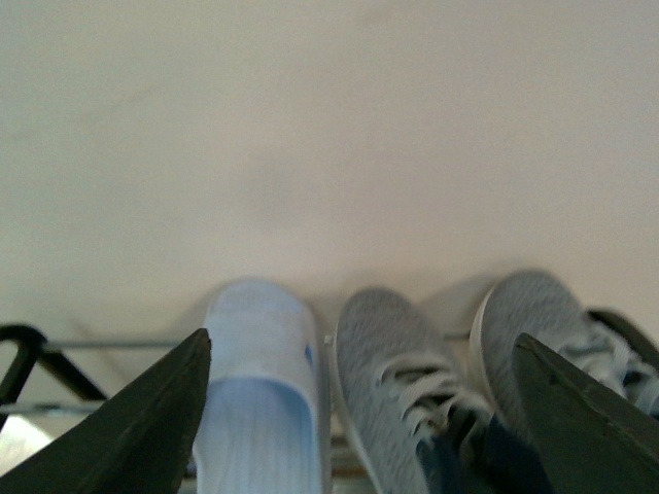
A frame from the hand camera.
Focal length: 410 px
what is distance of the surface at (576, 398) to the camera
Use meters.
It's 0.08 m away.
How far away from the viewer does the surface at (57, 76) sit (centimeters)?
The camera is 19 cm from the surface at (57, 76).
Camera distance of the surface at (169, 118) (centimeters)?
Looks like 21 cm.
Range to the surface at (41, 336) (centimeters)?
The surface at (41, 336) sits about 33 cm away.
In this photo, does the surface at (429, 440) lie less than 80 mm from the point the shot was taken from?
No
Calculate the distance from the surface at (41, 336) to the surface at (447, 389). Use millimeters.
314 mm
